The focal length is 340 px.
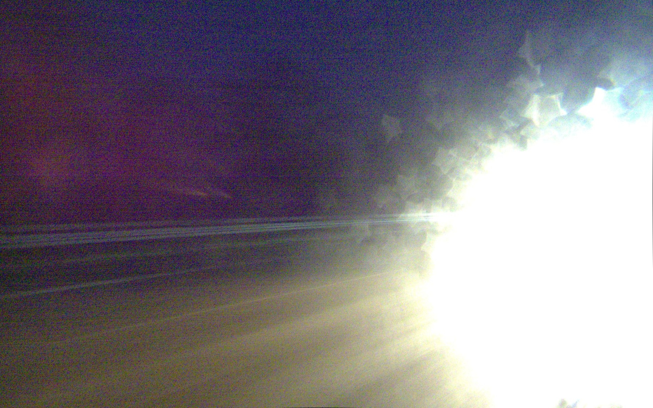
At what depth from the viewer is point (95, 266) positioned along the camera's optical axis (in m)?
8.82

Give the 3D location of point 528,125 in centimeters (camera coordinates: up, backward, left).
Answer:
(932, -4384, -2671)

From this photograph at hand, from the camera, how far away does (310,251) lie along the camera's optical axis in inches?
412

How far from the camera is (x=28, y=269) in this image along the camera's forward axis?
310 inches

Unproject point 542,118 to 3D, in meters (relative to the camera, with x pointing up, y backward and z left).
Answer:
(9.23, -39.89, -26.07)

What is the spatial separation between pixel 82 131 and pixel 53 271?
842 centimetres

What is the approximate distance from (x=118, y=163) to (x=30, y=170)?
309 cm

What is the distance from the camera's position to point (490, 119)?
3014cm

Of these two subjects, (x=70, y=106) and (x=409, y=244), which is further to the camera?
(x=70, y=106)

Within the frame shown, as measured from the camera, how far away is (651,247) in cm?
1170

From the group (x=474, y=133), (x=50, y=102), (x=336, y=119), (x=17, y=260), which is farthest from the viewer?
(x=474, y=133)

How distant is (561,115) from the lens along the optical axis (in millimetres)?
39226

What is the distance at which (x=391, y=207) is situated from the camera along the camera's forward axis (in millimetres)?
29058

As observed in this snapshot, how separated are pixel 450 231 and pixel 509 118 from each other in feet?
104

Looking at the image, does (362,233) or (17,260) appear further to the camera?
(362,233)

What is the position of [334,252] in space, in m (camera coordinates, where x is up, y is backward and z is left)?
(-1.52, -10.32, -0.36)

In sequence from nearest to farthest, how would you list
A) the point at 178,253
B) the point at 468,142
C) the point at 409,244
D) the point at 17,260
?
the point at 17,260
the point at 178,253
the point at 409,244
the point at 468,142

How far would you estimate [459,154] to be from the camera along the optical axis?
30.0 m

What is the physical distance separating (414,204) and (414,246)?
2011 centimetres

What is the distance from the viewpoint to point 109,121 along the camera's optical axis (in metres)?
13.8

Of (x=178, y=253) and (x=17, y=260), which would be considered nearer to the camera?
(x=17, y=260)

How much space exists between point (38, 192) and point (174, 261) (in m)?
8.65

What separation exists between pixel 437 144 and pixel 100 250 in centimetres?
3216
